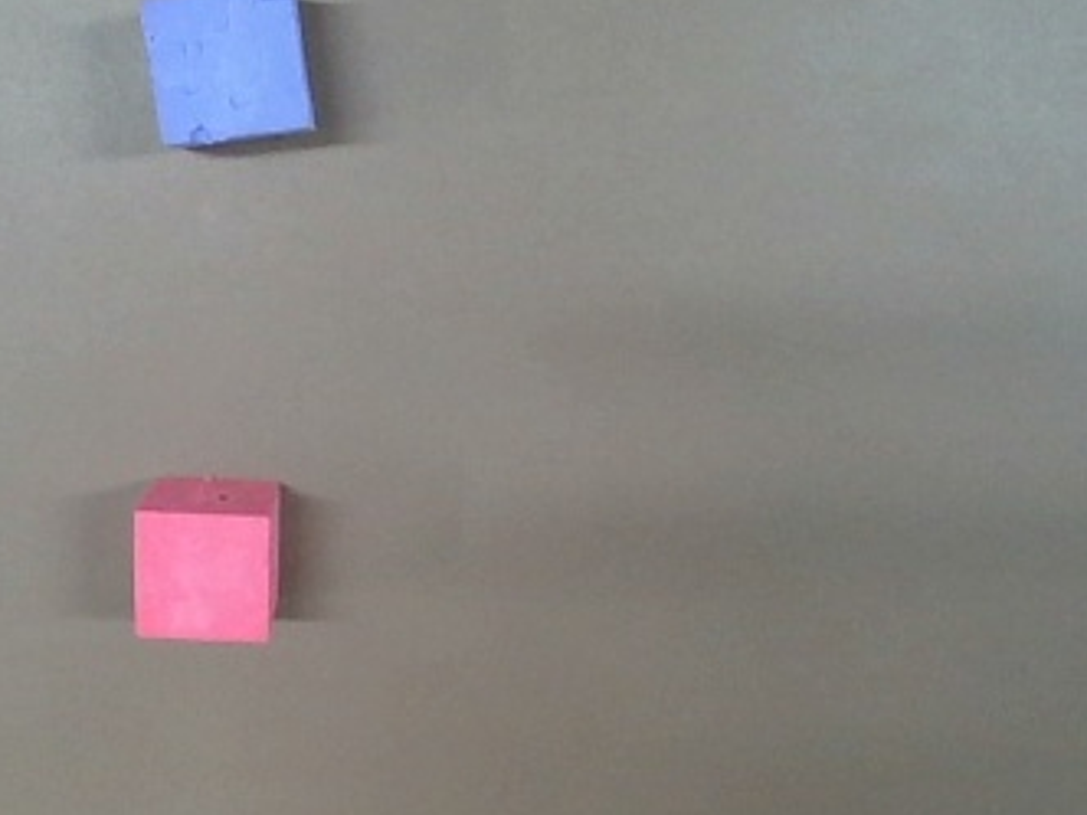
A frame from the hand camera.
Trimming the picture strip by strip from its bottom, does the red-pink block seen at x=204, y=528 survive longer than the purple-blue block seen at x=227, y=44? -> no
When a scanner sweeps this picture from top to bottom, does it reach the red-pink block seen at x=204, y=528 earlier than the purple-blue block seen at x=227, y=44? -> no
